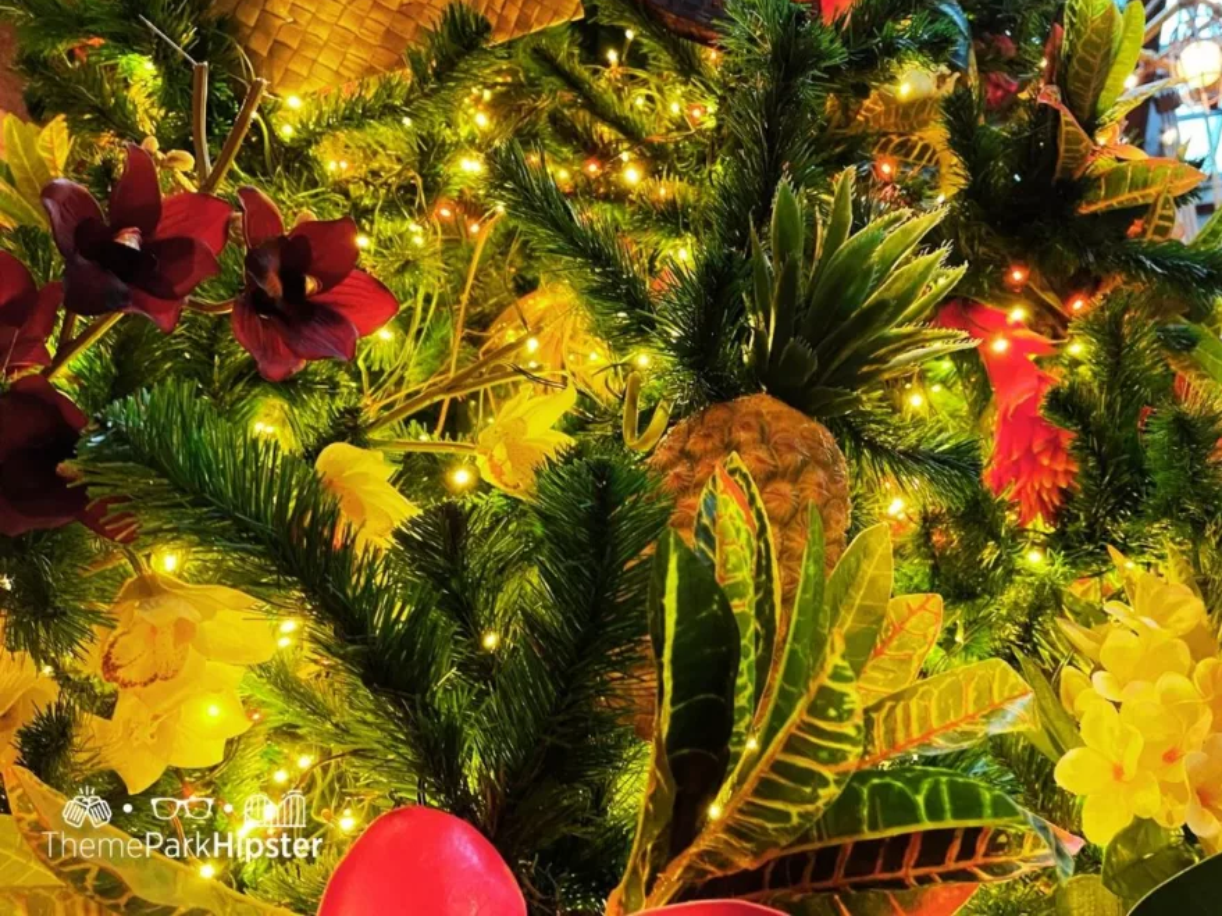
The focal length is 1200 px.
range to the yellow flower @ [175, 676]: 63 centimetres
estimated width of the yellow flower @ [175, 676]: 11 centimetres
the yellow flower cluster @ [1176, 727] camera distance: 66 centimetres
